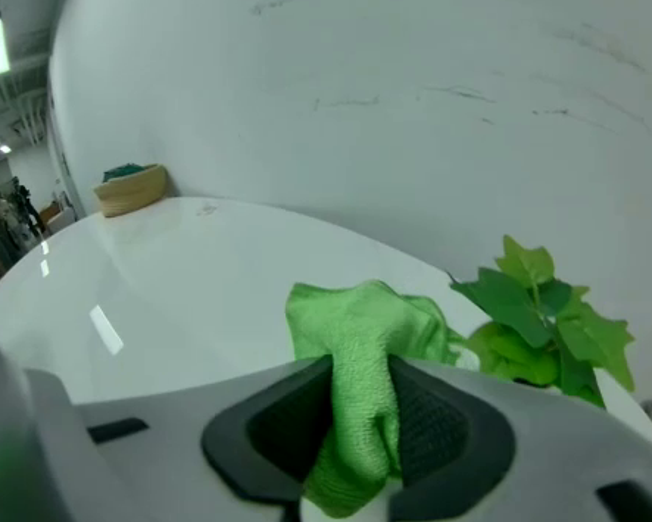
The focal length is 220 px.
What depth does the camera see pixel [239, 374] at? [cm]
roughly 15.6 centimetres
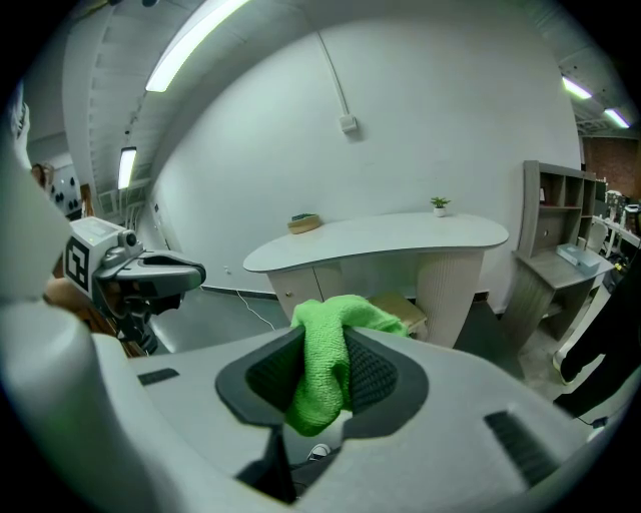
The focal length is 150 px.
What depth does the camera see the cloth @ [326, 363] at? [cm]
roughly 7.7 centimetres
